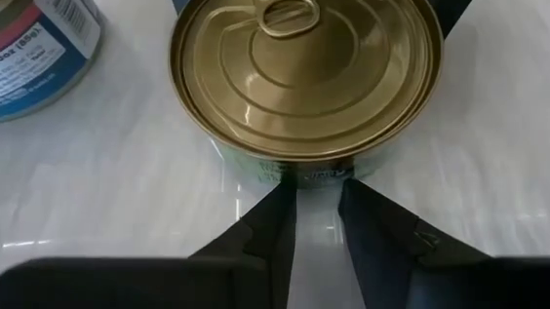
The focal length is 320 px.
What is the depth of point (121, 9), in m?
0.153
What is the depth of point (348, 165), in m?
0.087
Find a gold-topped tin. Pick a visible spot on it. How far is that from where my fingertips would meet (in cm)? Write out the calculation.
Where the fingertips would meet: at (320, 192), depth ≈ 11.0 cm
Gold-topped tin: at (304, 52), depth ≈ 8.8 cm
Forward = object depth − fingertip depth = 8.8 − 11.0 = -2.2 cm
Right of the fingertips ≈ -0.6 cm
Down from the fingertips ≈ -4.3 cm
Total distance = √(forward² + right² + down²) = √((-2.2)² + (-0.6)² + (-4.3)²) = 4.9 cm
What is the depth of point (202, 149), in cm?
11.9
